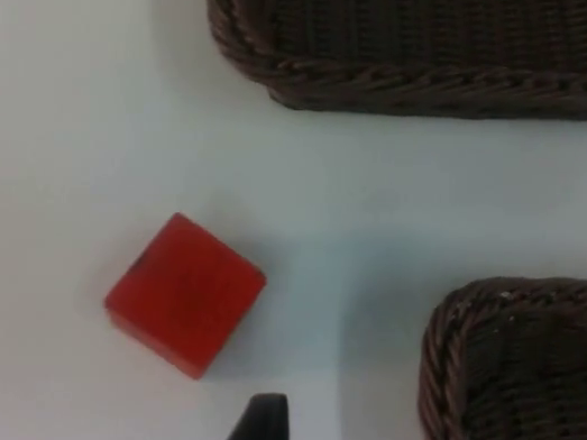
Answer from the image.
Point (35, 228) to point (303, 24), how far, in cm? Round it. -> Roughly 17 centimetres in a straight line.
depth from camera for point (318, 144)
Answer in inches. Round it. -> About 15 inches.
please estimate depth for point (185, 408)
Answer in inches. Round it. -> 12 inches.
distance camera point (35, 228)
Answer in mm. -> That's 328 millimetres.
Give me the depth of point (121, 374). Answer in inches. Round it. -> Depth: 12 inches.
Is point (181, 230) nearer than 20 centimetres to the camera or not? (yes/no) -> No
